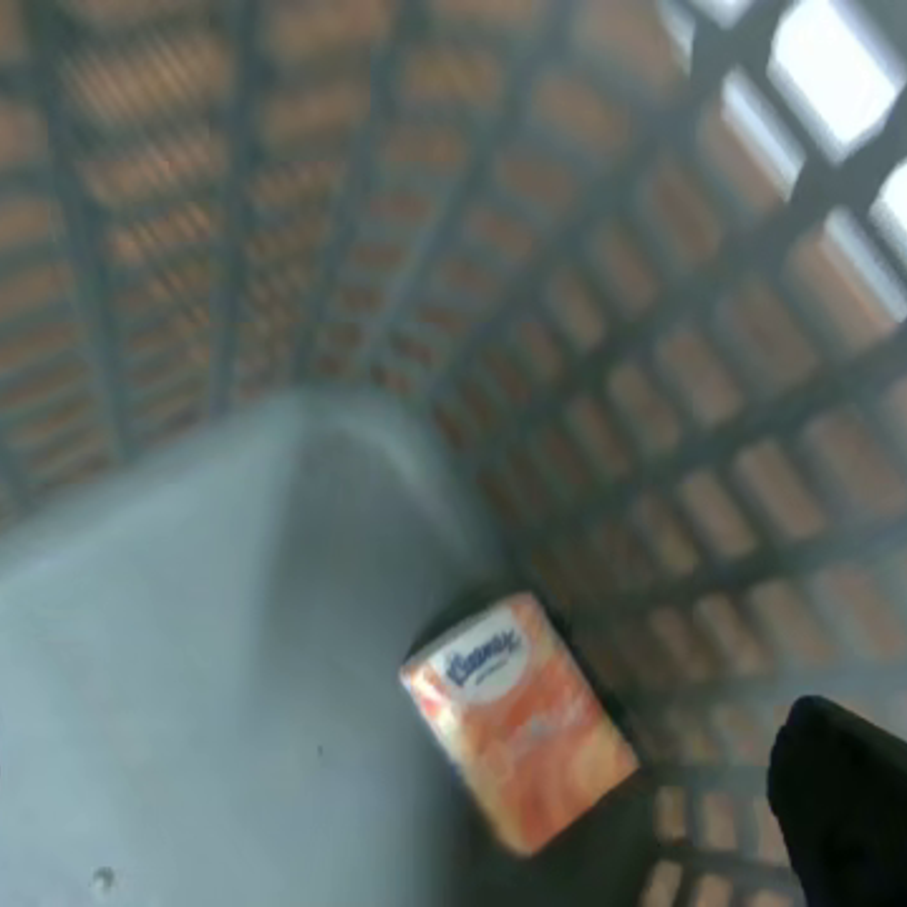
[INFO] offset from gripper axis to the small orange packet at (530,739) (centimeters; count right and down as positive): [5.4, 14.0]
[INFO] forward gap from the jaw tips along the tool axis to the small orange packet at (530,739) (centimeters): 13.9
